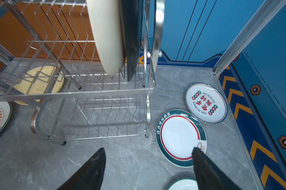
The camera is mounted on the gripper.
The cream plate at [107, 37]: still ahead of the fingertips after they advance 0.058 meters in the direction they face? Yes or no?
Yes

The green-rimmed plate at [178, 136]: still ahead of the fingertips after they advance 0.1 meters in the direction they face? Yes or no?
Yes

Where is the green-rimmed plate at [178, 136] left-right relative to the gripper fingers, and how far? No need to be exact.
Right 12 centimeters

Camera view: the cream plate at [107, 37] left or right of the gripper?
Left

